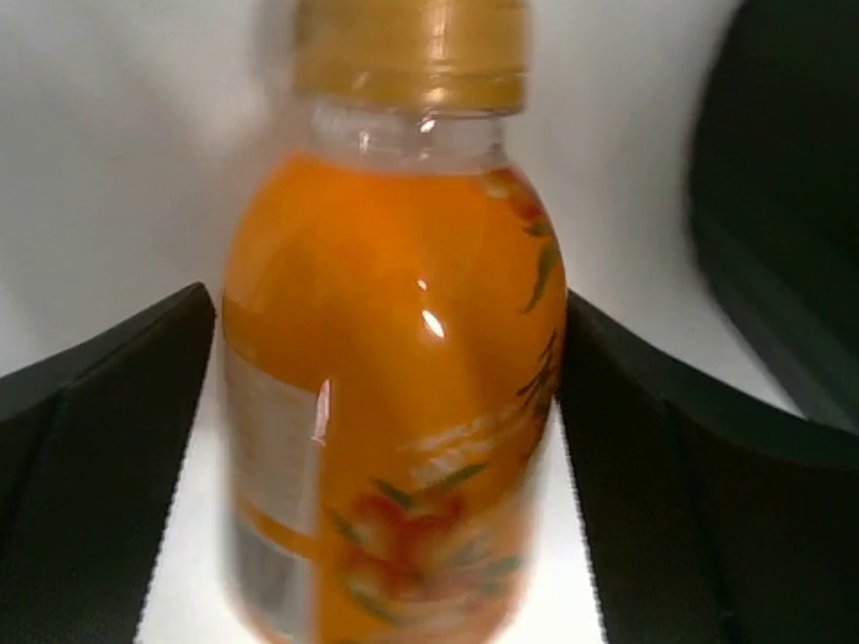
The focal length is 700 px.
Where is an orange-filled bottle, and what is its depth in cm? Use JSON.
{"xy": [389, 374], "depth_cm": 9.9}
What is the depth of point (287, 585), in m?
0.113
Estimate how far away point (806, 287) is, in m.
0.117
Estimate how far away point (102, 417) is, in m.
0.099
